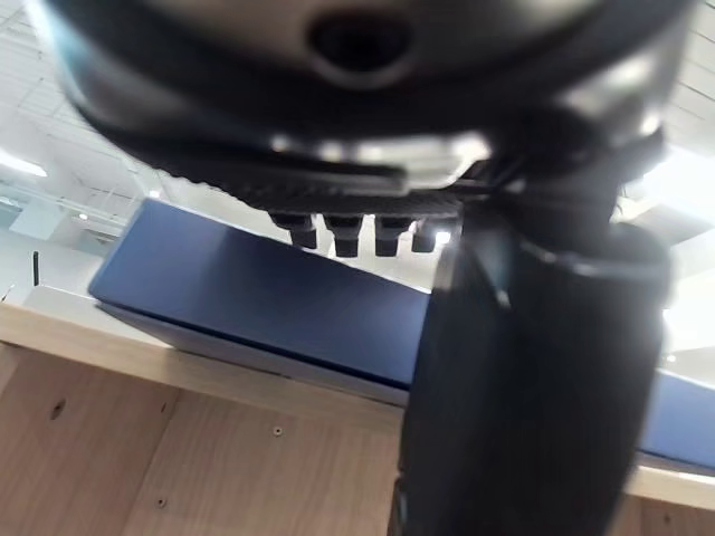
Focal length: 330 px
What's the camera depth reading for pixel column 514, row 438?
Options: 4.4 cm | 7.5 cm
4.4 cm
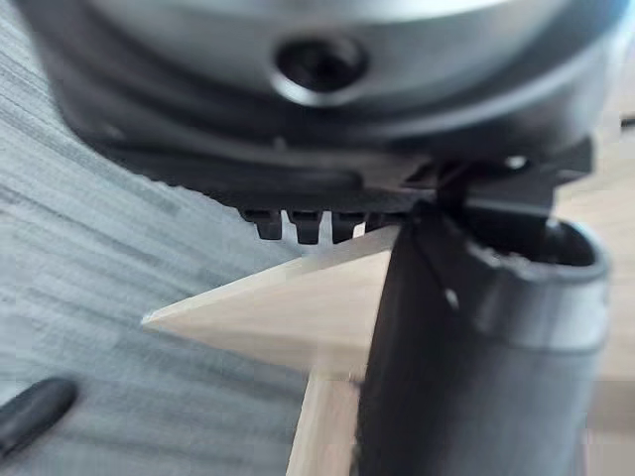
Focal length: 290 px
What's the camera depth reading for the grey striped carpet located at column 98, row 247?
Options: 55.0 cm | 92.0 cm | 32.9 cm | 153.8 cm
55.0 cm
